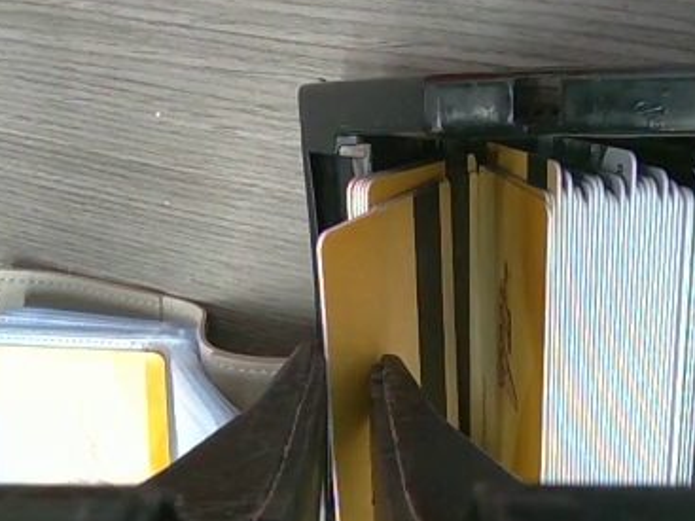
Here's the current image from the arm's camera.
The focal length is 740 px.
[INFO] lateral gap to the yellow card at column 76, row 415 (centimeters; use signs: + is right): -8.1
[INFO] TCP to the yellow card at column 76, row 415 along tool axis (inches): 1.0
